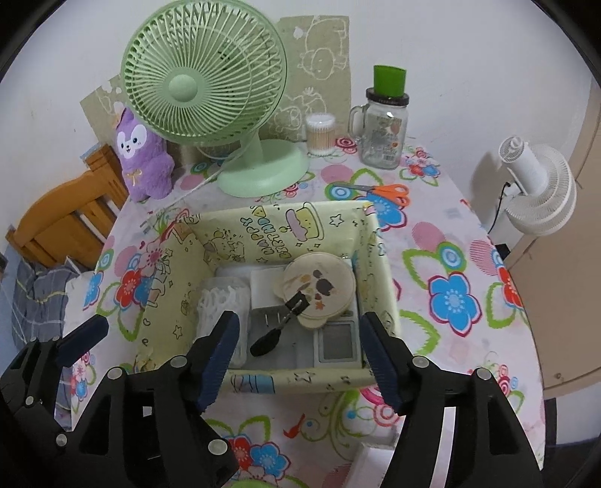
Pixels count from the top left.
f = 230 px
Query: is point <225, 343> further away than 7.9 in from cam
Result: No.
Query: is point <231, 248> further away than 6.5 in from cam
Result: Yes.
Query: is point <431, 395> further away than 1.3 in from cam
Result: Yes.
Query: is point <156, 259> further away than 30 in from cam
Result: No.
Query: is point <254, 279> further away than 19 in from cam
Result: No.
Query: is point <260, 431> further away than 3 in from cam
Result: Yes.
